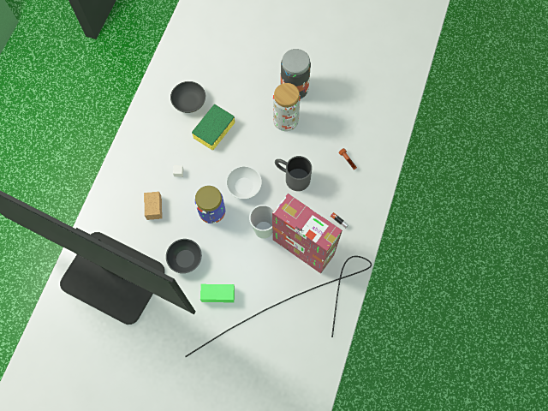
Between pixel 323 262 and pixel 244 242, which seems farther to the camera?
pixel 244 242

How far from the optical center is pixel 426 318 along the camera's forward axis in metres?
2.288

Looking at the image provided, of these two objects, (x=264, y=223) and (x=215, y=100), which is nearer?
(x=264, y=223)

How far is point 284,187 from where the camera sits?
1615 mm

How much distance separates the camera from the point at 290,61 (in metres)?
1.583

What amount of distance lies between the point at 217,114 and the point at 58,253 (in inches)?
42.62

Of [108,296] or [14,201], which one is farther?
[108,296]

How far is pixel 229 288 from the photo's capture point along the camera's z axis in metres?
1.489

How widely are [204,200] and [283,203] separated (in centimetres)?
22.1

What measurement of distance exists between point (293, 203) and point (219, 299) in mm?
304

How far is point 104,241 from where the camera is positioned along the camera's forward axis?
5.102ft

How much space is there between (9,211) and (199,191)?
0.431 meters

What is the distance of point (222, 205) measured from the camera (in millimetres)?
1515

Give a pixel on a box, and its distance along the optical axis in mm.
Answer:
(305,233), 1357 mm

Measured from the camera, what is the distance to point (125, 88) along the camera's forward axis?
2.626 metres

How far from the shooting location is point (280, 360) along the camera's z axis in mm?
1464

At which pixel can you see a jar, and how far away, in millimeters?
(210, 204), 1491 millimeters

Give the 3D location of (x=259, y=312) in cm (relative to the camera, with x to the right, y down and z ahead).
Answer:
(-3.4, 26.0, 149.9)

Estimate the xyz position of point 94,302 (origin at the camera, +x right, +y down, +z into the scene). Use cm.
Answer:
(-43.5, 23.6, 150.2)
